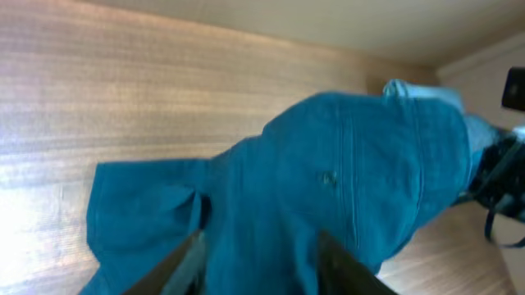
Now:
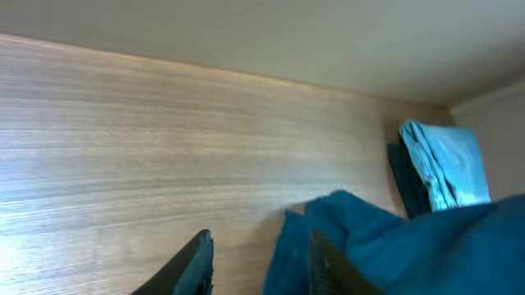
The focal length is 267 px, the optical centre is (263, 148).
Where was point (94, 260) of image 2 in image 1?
[59, 217]
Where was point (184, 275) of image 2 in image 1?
on the gripper
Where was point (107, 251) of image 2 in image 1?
[73, 208]
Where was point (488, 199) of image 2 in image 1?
hidden
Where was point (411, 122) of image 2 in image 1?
[395, 82]
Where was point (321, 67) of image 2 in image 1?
[300, 21]
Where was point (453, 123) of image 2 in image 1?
[439, 84]
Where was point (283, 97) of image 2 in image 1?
[261, 53]
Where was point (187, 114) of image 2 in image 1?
[156, 69]
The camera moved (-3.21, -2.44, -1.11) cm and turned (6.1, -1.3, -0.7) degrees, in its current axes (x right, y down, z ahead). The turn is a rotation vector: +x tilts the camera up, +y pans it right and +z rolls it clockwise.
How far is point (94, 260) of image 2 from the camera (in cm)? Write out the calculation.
In image 1: (59, 217)
Lens distortion: small
Corrected for the turn = (59, 217) rotated by (-6.1, 1.3, 0.7) degrees = (61, 244)
Shift in x = 61 - 94 = -33 px
Pixels from centre = 61 - 263 = -202 px
Depth = (focal length × move right - pixels from centre × move ahead) / shift = (267 × (-3.21) - (-202) × (-1.11)) / (-33) = (-857.07 - 224.22) / (-33) = -1081.29 / (-33) = 32.8 cm
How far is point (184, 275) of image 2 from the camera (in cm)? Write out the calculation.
In image 1: it moves with the camera, so can't triangulate
Depth by eye ≈ 6.3 cm
